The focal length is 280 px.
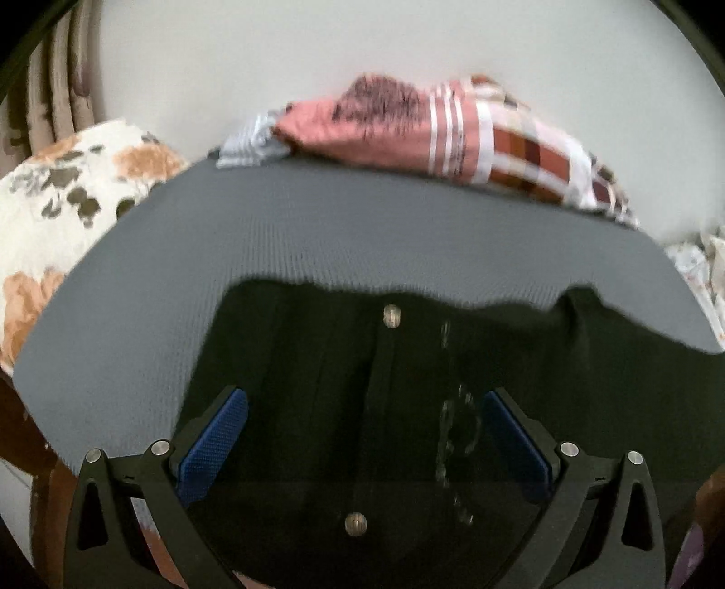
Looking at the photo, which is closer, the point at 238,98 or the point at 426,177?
the point at 426,177

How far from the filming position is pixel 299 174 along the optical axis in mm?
394

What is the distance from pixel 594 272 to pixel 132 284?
1.822ft

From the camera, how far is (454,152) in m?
0.351

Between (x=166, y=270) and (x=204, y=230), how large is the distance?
73 millimetres

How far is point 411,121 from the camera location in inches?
13.62

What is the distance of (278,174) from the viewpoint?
0.395m

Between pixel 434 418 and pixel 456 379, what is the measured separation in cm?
2.2

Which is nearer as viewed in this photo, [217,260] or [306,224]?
[217,260]

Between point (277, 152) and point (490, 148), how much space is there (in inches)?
14.29

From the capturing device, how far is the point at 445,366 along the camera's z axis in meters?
0.125

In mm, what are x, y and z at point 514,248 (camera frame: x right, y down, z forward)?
(177, -66, 286)

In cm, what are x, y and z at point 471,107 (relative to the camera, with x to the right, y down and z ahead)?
(16.8, -30.9, 32.8)

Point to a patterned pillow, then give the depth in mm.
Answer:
[452, 131], 337 mm

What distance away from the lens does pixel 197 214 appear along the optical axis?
0.310 metres

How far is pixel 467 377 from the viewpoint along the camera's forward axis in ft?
0.402

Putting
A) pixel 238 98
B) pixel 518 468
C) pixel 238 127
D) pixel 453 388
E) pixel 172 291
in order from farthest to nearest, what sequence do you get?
pixel 238 127, pixel 238 98, pixel 172 291, pixel 453 388, pixel 518 468

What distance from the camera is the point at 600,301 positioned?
0.597ft
